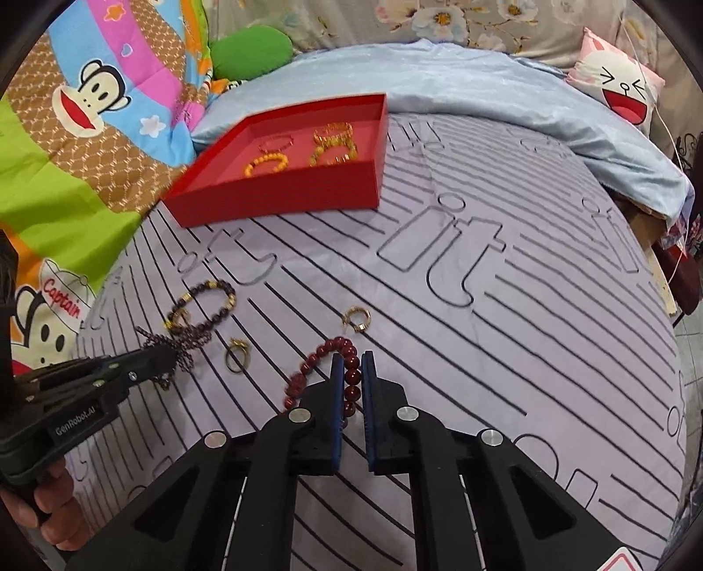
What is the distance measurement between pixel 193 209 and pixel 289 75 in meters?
0.648

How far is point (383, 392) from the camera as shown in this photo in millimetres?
87

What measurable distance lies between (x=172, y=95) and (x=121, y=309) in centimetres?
54.9

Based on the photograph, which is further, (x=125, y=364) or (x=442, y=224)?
(x=442, y=224)

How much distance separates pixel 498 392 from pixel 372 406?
0.100 meters

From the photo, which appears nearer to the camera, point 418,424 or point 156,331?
point 418,424

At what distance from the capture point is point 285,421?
7.1 cm

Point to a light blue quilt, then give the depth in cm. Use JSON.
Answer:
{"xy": [505, 88], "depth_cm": 37.7}

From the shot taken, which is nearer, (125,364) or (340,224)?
(125,364)

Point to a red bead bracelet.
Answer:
[317, 365]

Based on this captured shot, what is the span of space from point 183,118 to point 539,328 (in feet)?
2.360

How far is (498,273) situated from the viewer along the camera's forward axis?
0.180m

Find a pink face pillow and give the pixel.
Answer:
(620, 88)

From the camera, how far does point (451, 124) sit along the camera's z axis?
1.083 ft

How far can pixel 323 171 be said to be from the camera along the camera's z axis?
0.670 ft

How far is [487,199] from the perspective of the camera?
0.740ft

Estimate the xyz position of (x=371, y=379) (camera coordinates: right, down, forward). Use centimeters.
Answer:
(0.7, 3.0, 9.6)

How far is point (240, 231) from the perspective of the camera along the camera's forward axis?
25.3cm

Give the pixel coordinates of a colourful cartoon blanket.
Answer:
(66, 154)

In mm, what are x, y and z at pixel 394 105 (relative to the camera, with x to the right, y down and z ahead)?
(68, -308, 360)

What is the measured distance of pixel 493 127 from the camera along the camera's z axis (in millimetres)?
321
